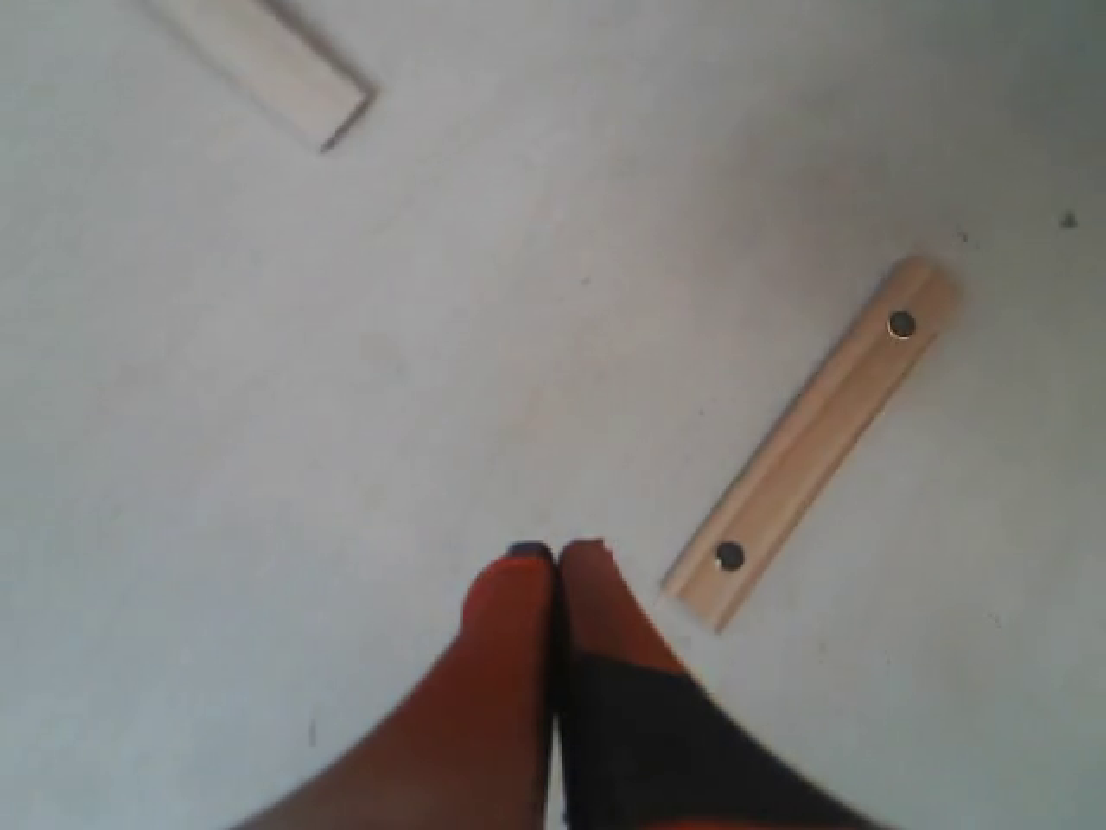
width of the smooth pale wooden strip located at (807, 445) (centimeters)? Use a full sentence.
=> A grasp on the smooth pale wooden strip located at (807, 445) requires a jaw opening of about 1.9 centimeters.
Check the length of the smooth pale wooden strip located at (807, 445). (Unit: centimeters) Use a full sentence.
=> In the real world, the longest dimension of the smooth pale wooden strip located at (807, 445) is about 11.6 centimeters.
